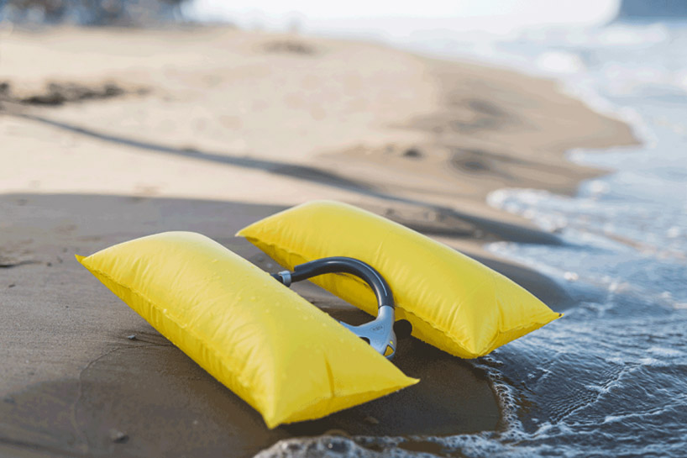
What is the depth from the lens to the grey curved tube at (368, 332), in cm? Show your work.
Edges: (274, 273), (392, 357)
Physical span across the view: about 17.7 cm
Span in pixels = sqrt((392 - 274)^2 + (357 - 273)^2) = 145 px
Focal length: about 1140 px
Distance from the camera = focal length * physical span / span in pixels = 1140 * 17.7 / 145 = 139.2 cm
